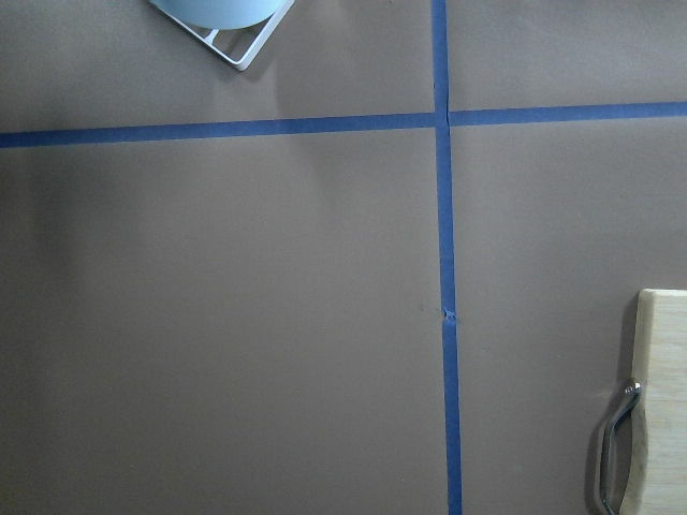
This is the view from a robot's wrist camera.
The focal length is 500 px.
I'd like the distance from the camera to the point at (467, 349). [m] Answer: 0.345 m from the camera.
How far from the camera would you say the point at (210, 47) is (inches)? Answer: I'd estimate 12.9 in.
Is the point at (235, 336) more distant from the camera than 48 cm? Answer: no
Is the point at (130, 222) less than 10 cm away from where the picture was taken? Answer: no
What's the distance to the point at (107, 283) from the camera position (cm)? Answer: About 34.1 cm from the camera.
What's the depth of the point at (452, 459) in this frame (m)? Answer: 0.350 m, roughly.
